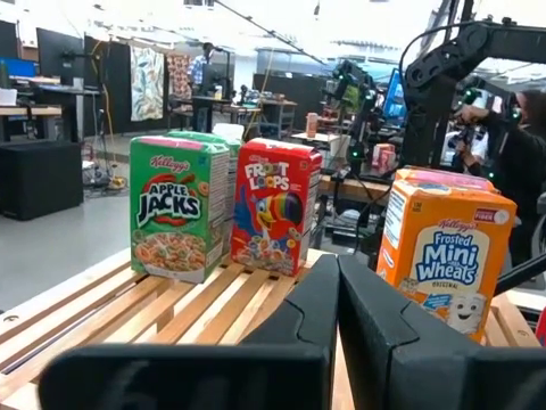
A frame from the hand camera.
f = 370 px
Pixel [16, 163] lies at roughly 10 feet from the camera.
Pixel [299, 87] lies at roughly 16 feet from the camera.
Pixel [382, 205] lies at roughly 5 feet from the camera.
